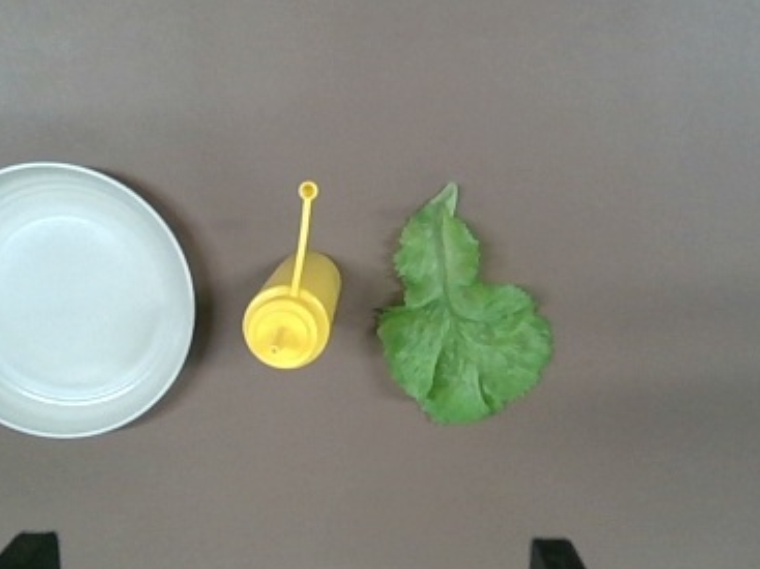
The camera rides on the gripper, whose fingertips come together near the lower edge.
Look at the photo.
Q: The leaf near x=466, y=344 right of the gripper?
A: yes
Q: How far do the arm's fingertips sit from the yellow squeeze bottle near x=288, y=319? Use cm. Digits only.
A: 27.0
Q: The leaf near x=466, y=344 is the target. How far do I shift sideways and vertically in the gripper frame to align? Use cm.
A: right by 9.4, then down by 4.4
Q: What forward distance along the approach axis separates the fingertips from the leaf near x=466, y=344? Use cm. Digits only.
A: 40.7
